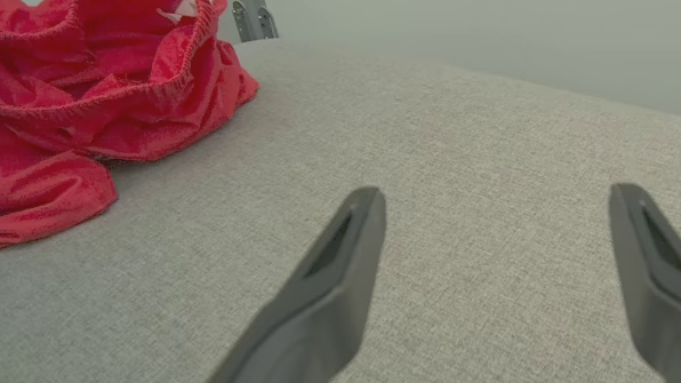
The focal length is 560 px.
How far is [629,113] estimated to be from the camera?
0.38 m

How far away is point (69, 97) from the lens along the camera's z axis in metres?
0.40

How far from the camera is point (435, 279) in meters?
0.28

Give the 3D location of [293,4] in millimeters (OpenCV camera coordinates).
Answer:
(-83, -342, 1061)

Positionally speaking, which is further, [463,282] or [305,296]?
[463,282]

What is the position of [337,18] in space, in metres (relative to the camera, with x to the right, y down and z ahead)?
(-0.003, -0.301, 1.001)

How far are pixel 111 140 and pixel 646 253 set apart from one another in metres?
0.38

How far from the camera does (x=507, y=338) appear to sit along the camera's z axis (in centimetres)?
23.9

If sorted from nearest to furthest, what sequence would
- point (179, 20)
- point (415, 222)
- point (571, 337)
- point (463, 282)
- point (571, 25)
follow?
point (571, 337)
point (463, 282)
point (415, 222)
point (179, 20)
point (571, 25)

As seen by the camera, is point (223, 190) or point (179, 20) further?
point (179, 20)

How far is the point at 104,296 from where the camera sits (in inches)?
12.96

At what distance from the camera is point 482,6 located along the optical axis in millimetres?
771

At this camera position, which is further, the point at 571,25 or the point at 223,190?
the point at 571,25

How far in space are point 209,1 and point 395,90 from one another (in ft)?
0.50

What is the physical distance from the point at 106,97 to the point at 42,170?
6.0 centimetres

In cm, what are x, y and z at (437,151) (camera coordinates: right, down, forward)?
(6.3, -2.6, 36.7)

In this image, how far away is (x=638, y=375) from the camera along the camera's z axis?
20.8cm

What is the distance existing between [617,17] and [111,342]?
24.64 inches

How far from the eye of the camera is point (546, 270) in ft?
0.86

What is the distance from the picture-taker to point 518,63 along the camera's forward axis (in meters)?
0.78

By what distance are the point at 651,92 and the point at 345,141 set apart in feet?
1.56

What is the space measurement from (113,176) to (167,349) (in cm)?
17.6

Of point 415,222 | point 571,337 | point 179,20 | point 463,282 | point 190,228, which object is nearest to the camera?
point 571,337
